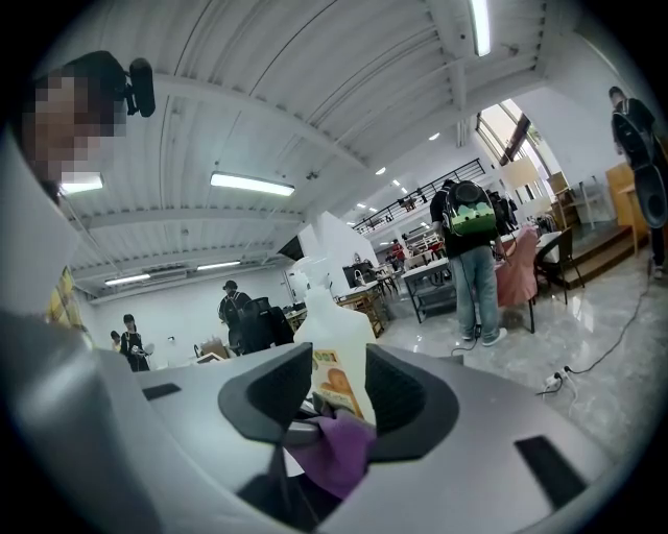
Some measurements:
Between the surface at (304, 238) and the surface at (368, 290), the distance is 8ft.
Of the surface at (304, 238) and the surface at (368, 290), the lower depth value goes to the surface at (368, 290).
Measured point to point, the surface at (263, 283) and the surface at (295, 170) are 13ft apart.
The distance from the camera to the surface at (263, 283) is 17ft.
The direct distance between the surface at (284, 153) and the surface at (262, 249) works out to 11ft.
In camera coordinates, the surface at (295, 170) has a depth of 8ft.
Comparing how far the surface at (284, 153) and the surface at (338, 271) are from the camera, the nearer is the surface at (284, 153).
